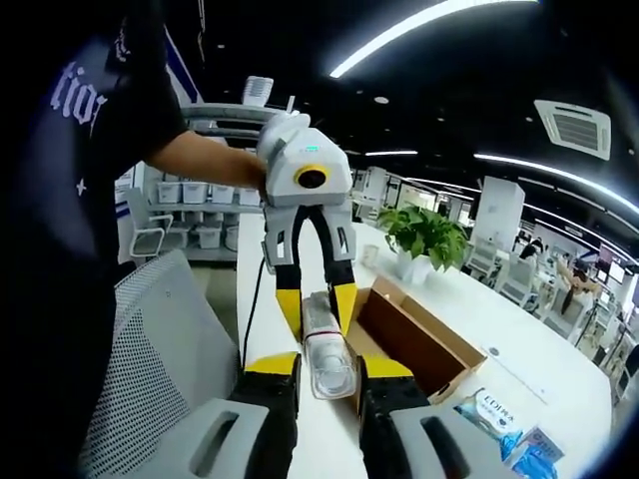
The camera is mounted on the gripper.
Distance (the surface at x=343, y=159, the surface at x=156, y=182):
2.495 m
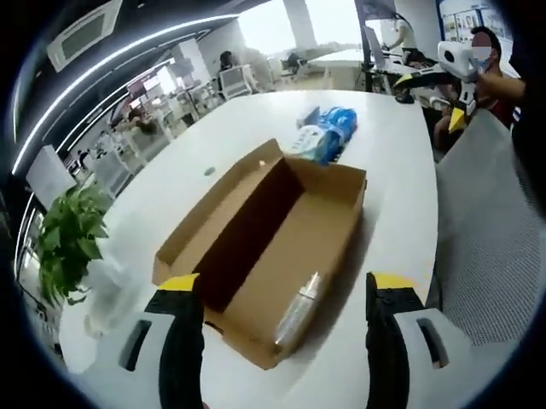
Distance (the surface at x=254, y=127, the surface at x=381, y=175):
0.496 m
